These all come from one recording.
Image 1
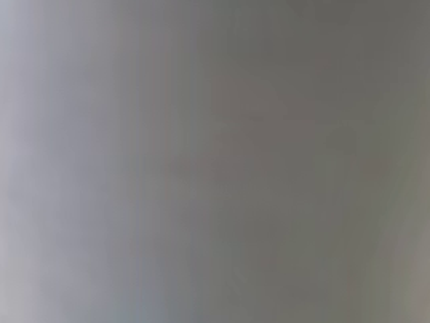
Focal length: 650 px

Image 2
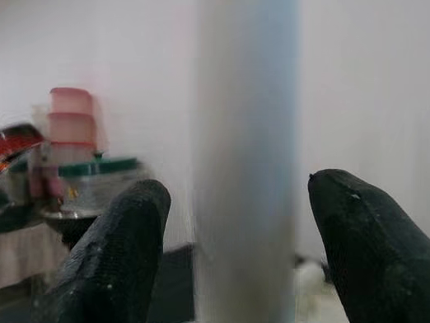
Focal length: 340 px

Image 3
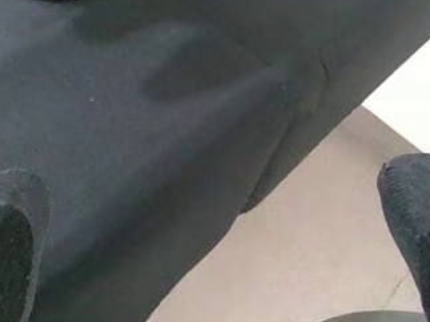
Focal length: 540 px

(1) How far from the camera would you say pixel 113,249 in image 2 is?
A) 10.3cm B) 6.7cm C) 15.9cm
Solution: B
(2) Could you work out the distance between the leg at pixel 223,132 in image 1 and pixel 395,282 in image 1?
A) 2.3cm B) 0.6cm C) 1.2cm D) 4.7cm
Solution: A
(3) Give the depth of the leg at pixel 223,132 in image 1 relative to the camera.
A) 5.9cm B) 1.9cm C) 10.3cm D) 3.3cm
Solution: A
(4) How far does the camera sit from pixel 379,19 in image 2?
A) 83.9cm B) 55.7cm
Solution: A
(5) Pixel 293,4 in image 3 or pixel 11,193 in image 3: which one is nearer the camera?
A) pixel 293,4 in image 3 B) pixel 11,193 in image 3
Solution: B
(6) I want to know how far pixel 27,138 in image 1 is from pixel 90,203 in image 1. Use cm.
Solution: 0.8cm
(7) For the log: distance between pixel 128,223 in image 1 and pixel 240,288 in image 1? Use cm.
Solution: 1.2cm
